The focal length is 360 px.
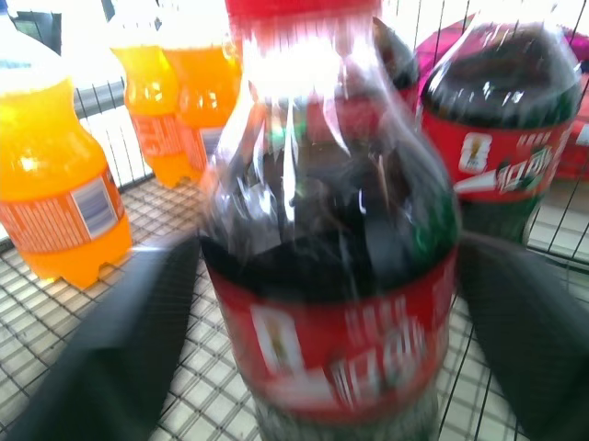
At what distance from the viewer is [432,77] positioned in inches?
6.18

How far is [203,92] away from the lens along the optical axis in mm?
243

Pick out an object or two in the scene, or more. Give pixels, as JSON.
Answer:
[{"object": "bottle", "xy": [331, 277]}]

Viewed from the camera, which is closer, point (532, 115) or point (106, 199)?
point (532, 115)

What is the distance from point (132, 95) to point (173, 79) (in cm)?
3.6

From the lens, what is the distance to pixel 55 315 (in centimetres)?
20.2

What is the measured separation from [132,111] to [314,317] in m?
0.275

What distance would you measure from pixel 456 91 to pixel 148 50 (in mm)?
217

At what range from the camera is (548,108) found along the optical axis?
0.437 ft

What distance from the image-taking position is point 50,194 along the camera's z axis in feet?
0.610

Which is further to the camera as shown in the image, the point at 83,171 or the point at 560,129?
the point at 83,171

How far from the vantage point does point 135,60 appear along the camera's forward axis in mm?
264

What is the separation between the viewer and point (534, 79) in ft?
0.438

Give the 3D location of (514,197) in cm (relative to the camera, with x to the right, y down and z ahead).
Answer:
(9.4, -1.0, 15.2)

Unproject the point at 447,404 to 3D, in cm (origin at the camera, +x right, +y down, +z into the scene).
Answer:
(6.3, 7.4, 14.4)

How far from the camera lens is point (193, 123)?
25.0 centimetres

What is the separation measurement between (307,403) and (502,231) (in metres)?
0.133

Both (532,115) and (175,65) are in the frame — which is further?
(175,65)
